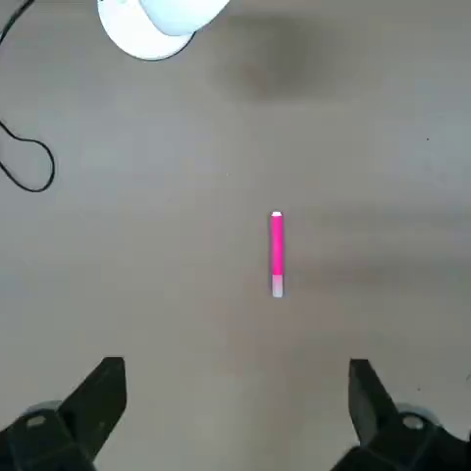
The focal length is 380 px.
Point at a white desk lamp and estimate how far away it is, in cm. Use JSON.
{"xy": [138, 36], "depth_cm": 52.9}
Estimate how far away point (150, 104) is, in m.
0.553
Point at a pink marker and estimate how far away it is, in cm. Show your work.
Pixel: (276, 216)
Edge pixels: (277, 211), (277, 297)
Span in the image = 297 - 211 = 86 px
True span ≈ 13.4 cm
Distance = focal length × true span / span in the image = 380 × 13.4 / 86 = 59.2 cm
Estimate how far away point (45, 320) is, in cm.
60.3
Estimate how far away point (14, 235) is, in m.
0.581
